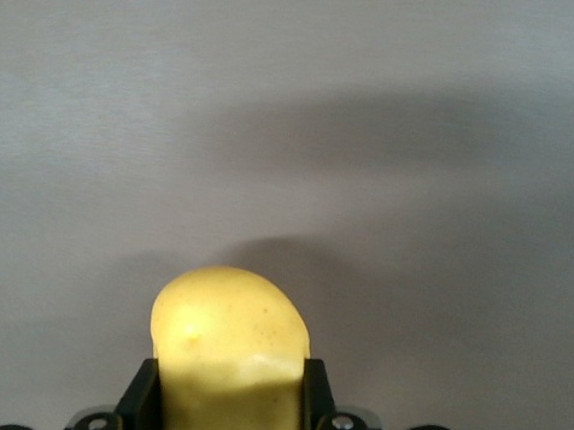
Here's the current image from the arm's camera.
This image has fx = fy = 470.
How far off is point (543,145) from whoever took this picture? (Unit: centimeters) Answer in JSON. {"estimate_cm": 19.5}
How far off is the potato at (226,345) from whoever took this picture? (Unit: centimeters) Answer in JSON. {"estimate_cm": 13.7}
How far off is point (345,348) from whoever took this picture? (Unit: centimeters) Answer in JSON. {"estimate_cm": 20.8}
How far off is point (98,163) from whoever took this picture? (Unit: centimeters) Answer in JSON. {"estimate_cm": 19.1}
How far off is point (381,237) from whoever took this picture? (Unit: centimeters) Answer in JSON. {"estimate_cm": 20.0}
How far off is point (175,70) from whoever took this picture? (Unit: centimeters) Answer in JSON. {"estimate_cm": 18.6}
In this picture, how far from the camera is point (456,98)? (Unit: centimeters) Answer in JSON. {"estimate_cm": 19.1}
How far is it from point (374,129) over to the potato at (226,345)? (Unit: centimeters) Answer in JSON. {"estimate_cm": 10.6}
